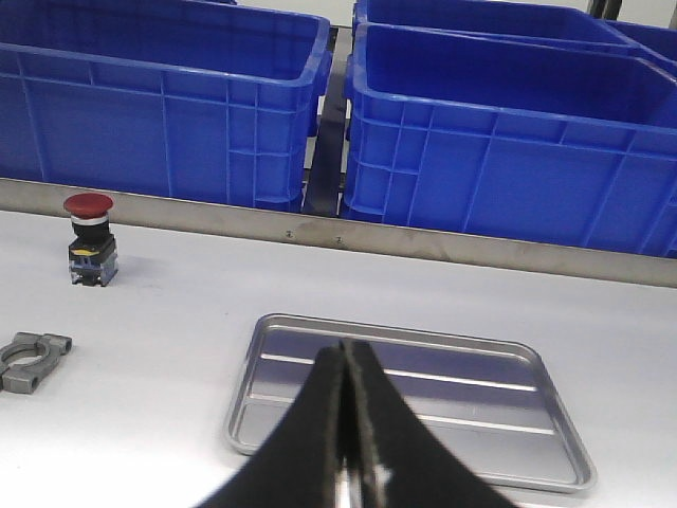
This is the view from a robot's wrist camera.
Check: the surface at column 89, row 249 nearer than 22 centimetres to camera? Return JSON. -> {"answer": false}
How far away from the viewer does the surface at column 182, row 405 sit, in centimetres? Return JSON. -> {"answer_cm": 35.5}
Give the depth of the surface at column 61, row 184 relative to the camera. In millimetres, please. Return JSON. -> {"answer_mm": 576}
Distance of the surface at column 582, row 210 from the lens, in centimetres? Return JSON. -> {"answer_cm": 56.3}
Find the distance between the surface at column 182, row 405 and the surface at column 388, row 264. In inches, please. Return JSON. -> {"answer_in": 11.1}
